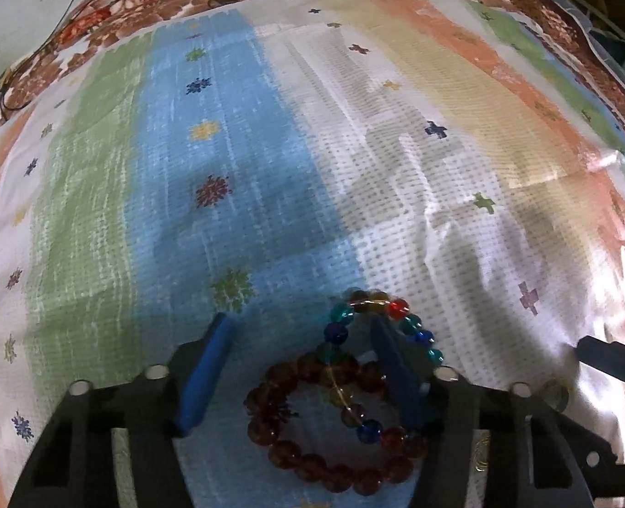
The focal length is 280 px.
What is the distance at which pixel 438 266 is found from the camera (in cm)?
12.3

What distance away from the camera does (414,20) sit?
255 mm

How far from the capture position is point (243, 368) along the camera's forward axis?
0.364 feet

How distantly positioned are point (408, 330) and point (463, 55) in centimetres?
30.5

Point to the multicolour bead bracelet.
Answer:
(406, 333)

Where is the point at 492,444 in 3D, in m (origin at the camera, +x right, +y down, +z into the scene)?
(0.052, 0.054, 0.055)

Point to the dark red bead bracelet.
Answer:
[319, 452]

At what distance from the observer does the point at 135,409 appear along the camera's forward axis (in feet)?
0.177

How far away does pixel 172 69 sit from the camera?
0.202m

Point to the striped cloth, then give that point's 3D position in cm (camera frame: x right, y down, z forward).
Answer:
(250,177), at (-3.4, -4.2, 14.8)

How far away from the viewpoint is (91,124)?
0.586 ft

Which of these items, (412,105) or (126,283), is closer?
(126,283)

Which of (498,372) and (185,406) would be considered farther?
(498,372)

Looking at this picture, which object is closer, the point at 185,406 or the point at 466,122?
the point at 185,406

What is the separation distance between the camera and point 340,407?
9.9 centimetres

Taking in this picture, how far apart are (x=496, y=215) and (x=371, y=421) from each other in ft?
0.407

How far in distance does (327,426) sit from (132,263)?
0.128 meters

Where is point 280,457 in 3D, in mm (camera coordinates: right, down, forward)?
(-12, 84, 93)

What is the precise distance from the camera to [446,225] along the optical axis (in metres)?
0.131

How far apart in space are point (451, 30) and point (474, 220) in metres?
0.322
